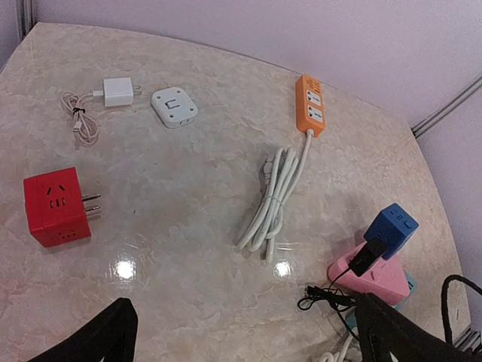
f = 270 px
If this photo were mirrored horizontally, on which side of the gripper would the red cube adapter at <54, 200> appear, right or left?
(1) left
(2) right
(2) right
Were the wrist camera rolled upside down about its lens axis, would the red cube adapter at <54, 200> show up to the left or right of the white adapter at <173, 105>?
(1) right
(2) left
(1) right
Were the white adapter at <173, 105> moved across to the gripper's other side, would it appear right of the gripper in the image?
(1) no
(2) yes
(2) yes
